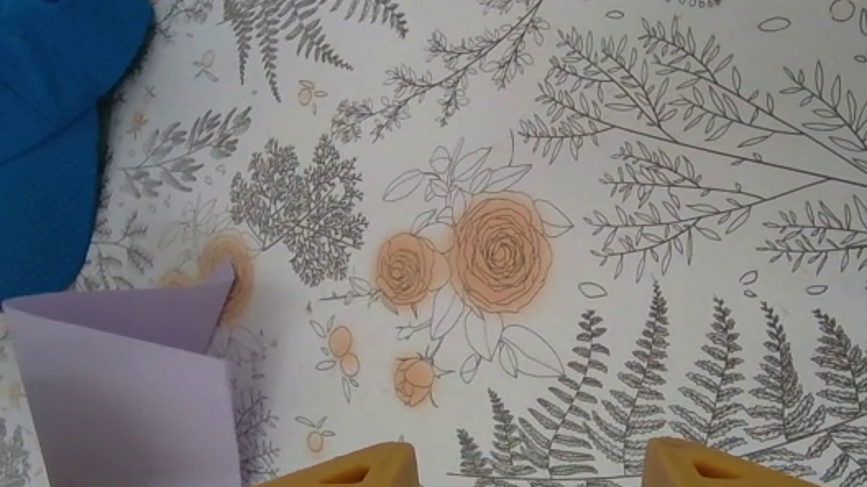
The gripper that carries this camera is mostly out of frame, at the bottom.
Query: What's the hand-relative offset to the blue cap near (74, 10)? Reply in plain English.
Result: 21.0cm left, 3.5cm up and 24.4cm forward in the hand's frame.
Query: The slim lavender paper plane near (125, 391): left or right of the hand? Reply in plain English.
Result: Left, I think.
Query: How far to go forward till I'm level with the slim lavender paper plane near (125, 391)? Reply in plain English.
Result: 13.6cm along the approach axis.
